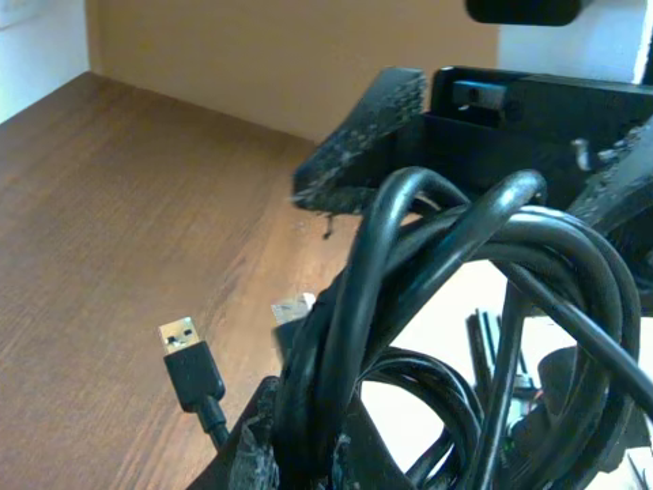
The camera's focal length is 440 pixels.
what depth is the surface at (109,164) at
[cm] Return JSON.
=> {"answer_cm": 66}
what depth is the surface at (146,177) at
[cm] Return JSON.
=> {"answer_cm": 66}
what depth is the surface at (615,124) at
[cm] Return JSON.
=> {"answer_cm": 15}
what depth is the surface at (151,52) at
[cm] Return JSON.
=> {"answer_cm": 82}
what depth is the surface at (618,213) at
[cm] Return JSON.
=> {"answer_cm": 11}
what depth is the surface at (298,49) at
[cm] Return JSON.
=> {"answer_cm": 78}
